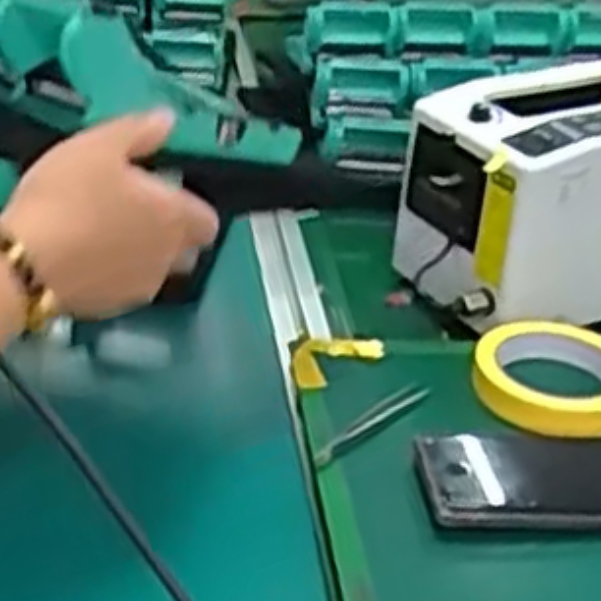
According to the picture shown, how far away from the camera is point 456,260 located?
0.890m

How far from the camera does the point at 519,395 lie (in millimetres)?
772

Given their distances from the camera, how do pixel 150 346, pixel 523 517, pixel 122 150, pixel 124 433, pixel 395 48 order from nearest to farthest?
pixel 122 150
pixel 523 517
pixel 124 433
pixel 150 346
pixel 395 48

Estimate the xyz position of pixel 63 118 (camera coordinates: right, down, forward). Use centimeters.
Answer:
(-12.2, -9.3, 63.7)

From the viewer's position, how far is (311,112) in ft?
3.624

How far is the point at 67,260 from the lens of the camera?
573mm

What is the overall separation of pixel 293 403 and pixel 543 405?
155 millimetres

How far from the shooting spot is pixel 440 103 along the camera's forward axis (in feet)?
2.981

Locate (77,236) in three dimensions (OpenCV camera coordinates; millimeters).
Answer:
(-103, -29, 571)

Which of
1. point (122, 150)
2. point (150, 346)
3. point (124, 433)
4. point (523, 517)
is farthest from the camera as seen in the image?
point (150, 346)

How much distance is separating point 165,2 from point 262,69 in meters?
0.155

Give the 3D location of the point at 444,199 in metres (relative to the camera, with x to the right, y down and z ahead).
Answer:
(0.103, -0.072, 0.891)

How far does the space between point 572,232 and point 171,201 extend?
350 millimetres

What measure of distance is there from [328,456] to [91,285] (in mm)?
190

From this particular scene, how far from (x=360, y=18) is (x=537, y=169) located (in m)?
0.363

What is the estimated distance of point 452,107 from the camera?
2.957 feet

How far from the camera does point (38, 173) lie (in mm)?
566

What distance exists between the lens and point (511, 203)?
0.820 metres

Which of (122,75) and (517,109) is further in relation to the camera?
(517,109)

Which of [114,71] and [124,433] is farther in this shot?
[124,433]

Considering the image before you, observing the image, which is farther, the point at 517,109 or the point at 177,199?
the point at 517,109

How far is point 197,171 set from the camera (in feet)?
2.215

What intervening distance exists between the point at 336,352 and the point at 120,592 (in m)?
0.257
